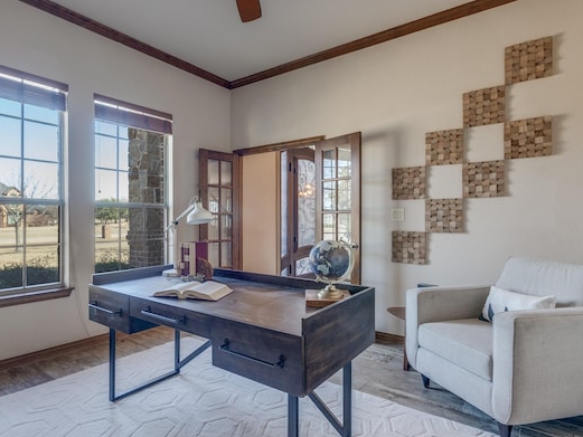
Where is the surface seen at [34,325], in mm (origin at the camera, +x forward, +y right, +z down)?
(2720, -2153, 898)

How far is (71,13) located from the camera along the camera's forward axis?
2.91 m

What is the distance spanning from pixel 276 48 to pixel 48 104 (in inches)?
89.1

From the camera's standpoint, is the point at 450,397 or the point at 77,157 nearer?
the point at 450,397

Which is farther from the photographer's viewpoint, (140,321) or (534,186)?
(534,186)

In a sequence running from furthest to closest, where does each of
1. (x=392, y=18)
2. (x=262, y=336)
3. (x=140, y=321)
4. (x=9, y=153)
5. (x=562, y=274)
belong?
(x=392, y=18), (x=9, y=153), (x=562, y=274), (x=140, y=321), (x=262, y=336)

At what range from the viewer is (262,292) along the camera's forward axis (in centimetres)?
194

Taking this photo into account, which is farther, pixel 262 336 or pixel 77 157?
pixel 77 157

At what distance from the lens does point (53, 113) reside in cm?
293

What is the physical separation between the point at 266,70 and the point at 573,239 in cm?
344

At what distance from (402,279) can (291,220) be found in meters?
2.41

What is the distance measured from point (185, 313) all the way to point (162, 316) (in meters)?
0.18

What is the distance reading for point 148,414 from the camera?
2.02 metres

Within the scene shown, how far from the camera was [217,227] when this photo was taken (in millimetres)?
4346

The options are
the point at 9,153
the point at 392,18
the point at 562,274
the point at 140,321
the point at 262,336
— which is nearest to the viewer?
the point at 262,336

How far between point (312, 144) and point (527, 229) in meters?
2.15

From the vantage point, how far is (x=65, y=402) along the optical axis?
82.5 inches

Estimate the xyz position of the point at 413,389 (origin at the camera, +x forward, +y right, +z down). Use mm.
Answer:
(2421, 839, 1189)

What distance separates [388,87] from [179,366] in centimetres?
314

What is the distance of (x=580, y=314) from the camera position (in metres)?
1.89

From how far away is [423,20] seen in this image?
3183 millimetres

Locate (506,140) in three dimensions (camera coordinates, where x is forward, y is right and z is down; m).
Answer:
(2.87, 1.72, -0.63)

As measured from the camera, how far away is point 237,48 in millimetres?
3641
